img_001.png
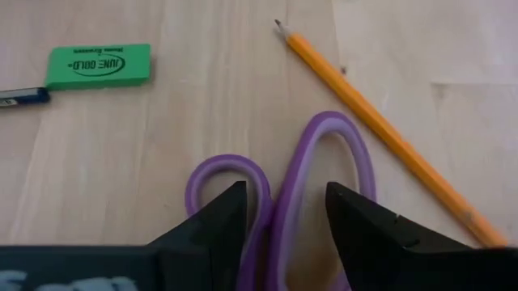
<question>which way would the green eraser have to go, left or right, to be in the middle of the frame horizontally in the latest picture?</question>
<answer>right</answer>
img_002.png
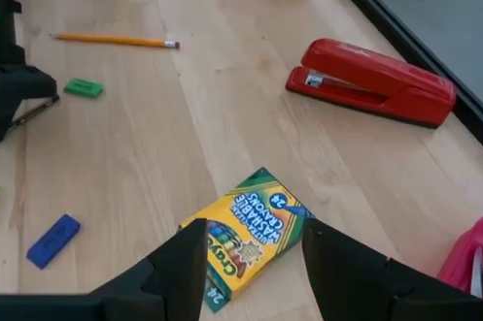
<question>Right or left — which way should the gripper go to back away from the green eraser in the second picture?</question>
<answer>right</answer>
